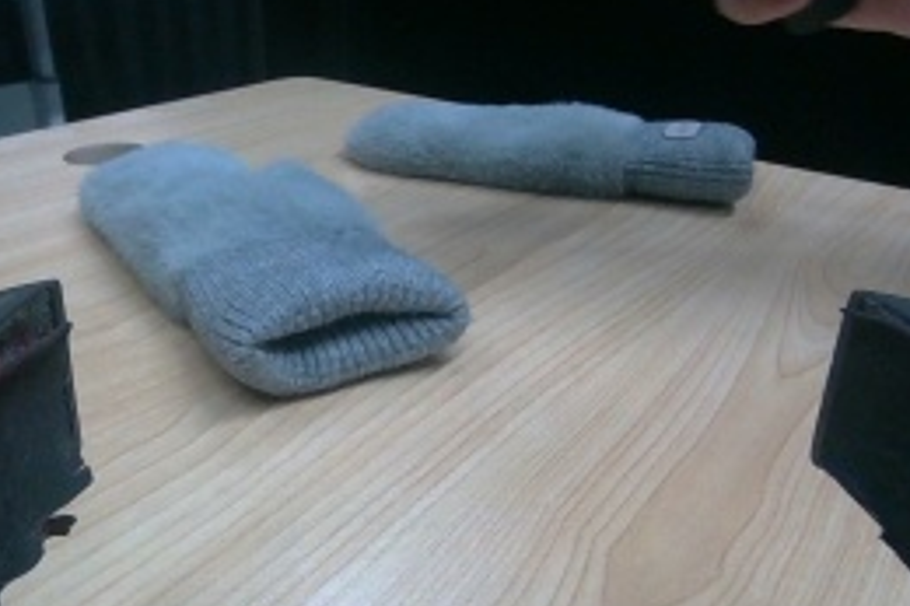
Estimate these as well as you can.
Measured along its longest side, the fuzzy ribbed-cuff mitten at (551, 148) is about 20.8 centimetres.
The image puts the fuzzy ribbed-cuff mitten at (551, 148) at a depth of 39.8 centimetres.
